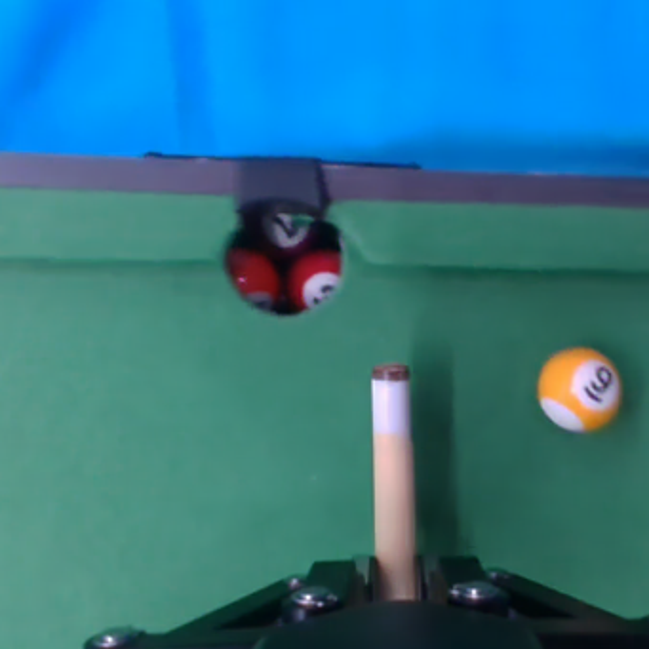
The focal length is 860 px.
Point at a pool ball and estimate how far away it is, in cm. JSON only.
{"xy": [581, 381], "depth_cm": 26.0}
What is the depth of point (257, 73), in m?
0.30
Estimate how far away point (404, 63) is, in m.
0.31
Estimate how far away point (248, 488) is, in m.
0.28
